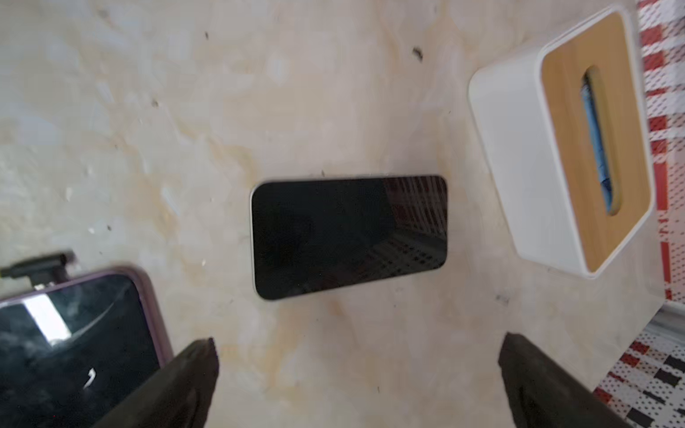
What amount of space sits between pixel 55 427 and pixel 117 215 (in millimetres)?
100

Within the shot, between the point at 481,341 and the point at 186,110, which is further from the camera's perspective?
the point at 481,341

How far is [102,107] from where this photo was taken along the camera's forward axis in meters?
0.15

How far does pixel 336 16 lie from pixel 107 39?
129 millimetres

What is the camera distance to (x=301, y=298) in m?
0.21

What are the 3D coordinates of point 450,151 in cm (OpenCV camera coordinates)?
(9.2, -4.9, 24.5)

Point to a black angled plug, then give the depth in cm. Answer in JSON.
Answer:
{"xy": [35, 266], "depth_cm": 14.9}

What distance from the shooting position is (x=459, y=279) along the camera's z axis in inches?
10.55

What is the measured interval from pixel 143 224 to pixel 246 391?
0.386 feet

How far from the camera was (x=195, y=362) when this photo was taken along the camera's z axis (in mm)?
91

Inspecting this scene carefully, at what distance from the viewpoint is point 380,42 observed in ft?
0.68

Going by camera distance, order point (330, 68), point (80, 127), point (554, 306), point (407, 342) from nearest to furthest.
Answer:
point (80, 127)
point (330, 68)
point (407, 342)
point (554, 306)

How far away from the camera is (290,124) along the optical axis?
7.53 inches

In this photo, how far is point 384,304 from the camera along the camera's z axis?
0.784ft

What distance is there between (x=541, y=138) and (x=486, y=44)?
0.10 metres

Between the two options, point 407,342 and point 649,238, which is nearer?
point 407,342

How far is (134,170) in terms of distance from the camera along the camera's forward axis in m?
0.16

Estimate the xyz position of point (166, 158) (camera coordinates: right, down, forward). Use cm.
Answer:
(-9.7, -2.9, 16.8)
